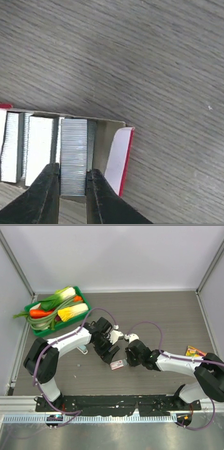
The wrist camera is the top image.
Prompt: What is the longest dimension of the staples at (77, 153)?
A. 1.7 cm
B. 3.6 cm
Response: B.

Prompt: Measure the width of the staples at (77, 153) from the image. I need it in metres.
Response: 0.012 m

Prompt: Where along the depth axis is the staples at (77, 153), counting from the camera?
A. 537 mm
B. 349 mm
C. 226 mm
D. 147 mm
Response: D.

